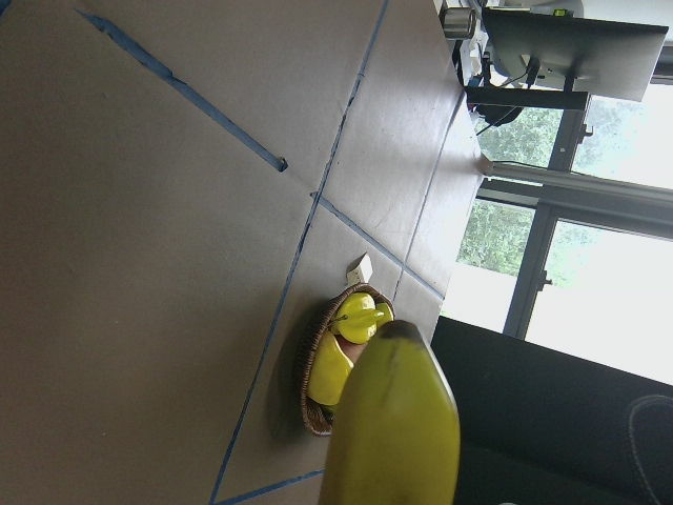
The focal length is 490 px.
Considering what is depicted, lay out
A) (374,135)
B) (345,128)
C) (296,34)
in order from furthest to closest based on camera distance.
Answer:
1. (374,135)
2. (345,128)
3. (296,34)

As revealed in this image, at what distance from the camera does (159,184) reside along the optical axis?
1.312 ft

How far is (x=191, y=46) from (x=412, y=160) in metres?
0.552

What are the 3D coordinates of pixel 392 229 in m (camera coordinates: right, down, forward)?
(0.100, -0.046, 0.882)

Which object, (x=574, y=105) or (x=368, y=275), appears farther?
(x=574, y=105)

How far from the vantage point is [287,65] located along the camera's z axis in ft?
1.672

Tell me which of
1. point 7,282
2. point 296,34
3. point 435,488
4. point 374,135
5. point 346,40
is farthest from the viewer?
point 374,135

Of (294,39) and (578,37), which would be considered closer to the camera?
(294,39)

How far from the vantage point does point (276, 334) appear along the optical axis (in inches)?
24.17

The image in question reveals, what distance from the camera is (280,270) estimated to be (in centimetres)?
58.8

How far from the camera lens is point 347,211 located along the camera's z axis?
0.707 m

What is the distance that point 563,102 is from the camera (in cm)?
112.3

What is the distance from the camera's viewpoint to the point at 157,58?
1.214 ft

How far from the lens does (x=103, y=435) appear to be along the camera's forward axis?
1.349 ft

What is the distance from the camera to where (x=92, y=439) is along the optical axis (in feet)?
1.316

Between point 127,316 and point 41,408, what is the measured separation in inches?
3.52

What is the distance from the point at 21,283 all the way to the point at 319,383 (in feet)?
1.256

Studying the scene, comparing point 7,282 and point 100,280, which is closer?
point 7,282

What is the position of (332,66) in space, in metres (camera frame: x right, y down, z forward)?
(-0.005, -0.225, 0.584)

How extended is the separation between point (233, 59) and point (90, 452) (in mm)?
359

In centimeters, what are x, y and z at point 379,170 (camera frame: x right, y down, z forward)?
(6.6, -13.2, 76.9)

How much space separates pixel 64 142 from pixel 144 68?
8.4 cm

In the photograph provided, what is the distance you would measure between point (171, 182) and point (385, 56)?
1.373 feet
